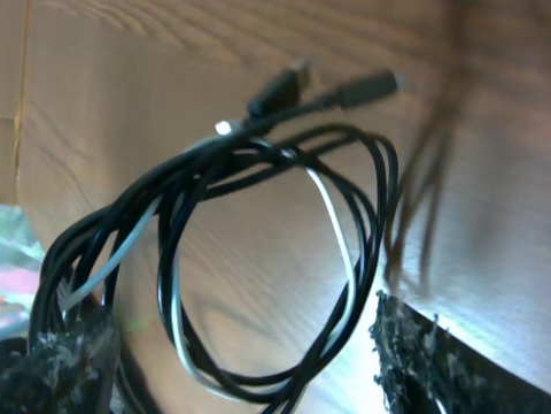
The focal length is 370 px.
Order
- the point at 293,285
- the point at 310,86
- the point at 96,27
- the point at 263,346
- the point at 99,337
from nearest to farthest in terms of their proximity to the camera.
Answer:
the point at 99,337 → the point at 310,86 → the point at 293,285 → the point at 263,346 → the point at 96,27

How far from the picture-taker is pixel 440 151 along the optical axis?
20.2 cm

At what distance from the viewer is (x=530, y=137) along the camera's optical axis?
0.177m

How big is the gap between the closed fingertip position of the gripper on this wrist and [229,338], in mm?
247

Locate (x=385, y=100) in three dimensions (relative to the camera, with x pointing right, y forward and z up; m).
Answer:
(0.062, 0.220, 0.061)

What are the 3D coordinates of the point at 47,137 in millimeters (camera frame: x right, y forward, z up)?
(-421, 645, 129)

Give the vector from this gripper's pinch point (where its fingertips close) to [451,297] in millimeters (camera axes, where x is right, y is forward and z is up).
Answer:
(101, 108, -12)

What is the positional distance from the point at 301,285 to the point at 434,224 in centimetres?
10.2

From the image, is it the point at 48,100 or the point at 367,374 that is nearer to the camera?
the point at 367,374

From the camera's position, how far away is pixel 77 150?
0.546 metres

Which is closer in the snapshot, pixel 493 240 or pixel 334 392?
pixel 493 240

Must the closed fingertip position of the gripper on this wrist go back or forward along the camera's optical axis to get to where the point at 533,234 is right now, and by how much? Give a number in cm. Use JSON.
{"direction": "forward", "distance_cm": 8.4}

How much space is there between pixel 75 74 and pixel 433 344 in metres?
0.615

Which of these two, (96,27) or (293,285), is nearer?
(293,285)

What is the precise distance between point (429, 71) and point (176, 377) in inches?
14.38

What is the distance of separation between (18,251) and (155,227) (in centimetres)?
75.1

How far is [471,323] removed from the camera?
0.197m

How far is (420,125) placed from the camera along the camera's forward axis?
0.680ft

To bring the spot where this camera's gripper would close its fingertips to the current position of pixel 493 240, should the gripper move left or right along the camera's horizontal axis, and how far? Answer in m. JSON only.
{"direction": "right", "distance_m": 0.113}

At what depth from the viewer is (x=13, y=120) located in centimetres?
76.1

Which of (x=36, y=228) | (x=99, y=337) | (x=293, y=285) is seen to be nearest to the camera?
(x=99, y=337)

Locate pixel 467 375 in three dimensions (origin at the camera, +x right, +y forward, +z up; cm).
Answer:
(3.2, 6.5, -2.8)

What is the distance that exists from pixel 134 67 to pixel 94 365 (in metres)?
0.408

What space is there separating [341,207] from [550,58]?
0.402ft

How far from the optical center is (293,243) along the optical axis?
0.271 m

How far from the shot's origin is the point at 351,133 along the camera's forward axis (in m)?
0.229

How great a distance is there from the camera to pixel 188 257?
0.359 meters
